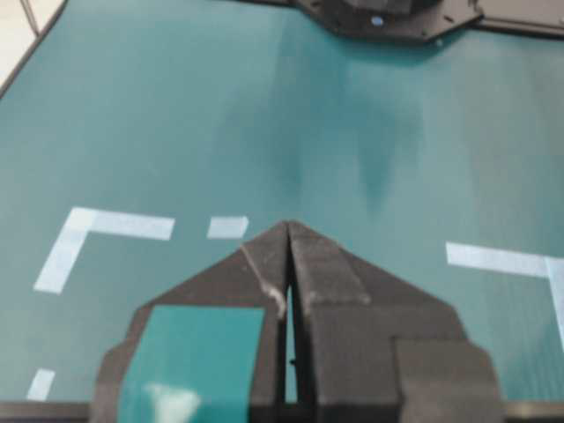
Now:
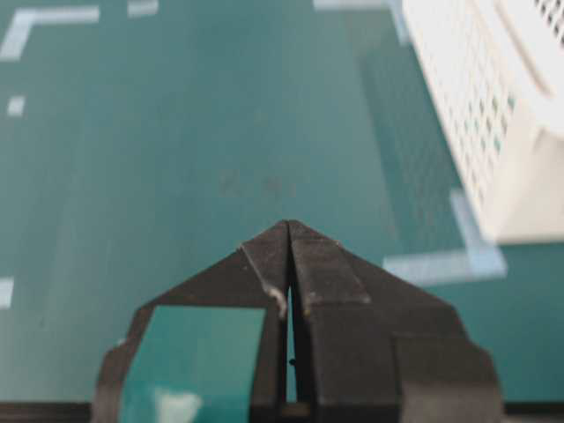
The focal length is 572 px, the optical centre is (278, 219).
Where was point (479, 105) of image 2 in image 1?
out of view
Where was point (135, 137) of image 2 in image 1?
out of view
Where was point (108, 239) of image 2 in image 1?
out of view
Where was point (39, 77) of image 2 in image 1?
[79, 336]
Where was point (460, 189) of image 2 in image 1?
out of view
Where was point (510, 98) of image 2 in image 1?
out of view
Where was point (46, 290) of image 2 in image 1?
out of view
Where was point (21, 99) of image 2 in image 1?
[50, 373]
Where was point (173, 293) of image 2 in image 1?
on the gripper
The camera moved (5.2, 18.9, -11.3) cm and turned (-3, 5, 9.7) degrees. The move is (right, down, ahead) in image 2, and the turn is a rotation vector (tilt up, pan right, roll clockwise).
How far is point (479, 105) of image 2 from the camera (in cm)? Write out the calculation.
In image 1: out of view, so can't triangulate
Estimated depth ≈ 34.2 cm
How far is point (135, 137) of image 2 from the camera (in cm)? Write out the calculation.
In image 1: out of view, so can't triangulate
Estimated depth ≈ 41.4 cm
